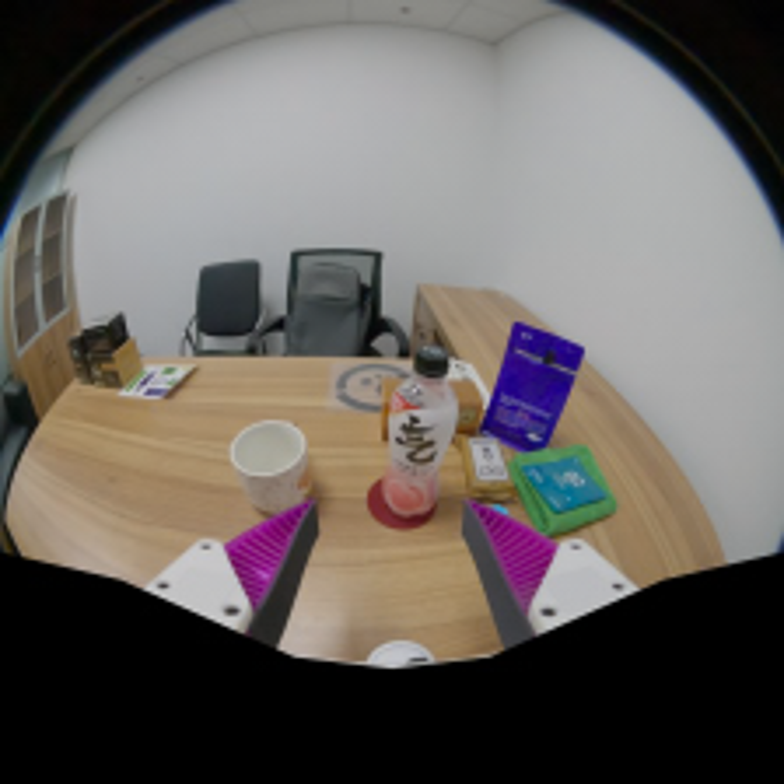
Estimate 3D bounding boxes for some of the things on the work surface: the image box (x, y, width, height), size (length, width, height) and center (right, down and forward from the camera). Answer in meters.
1. white cup: [231, 420, 81, 94], [0.094, 0.092, 0.089], [-0.143, 0.098, 0.342] m

